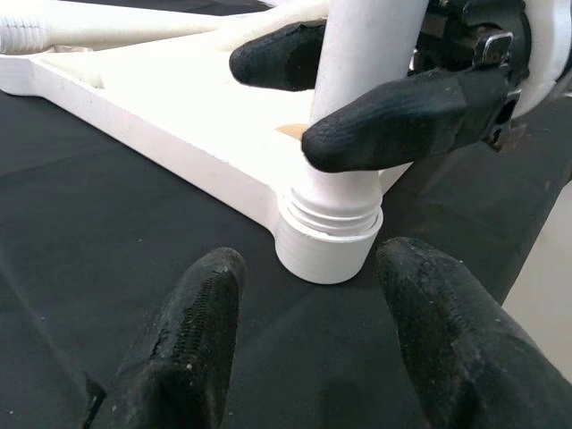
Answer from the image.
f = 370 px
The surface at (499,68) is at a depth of 4.8 inches.
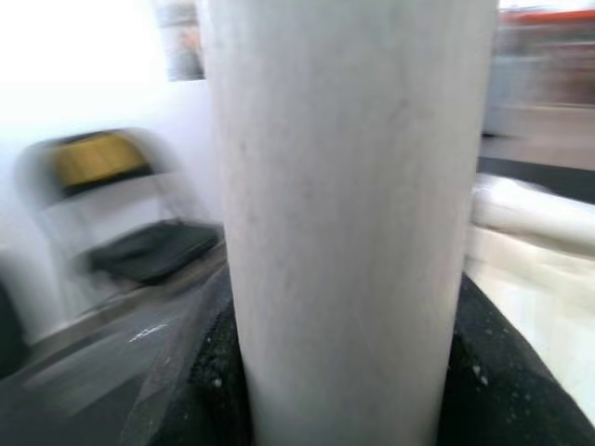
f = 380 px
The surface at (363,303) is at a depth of 2.0 inches.
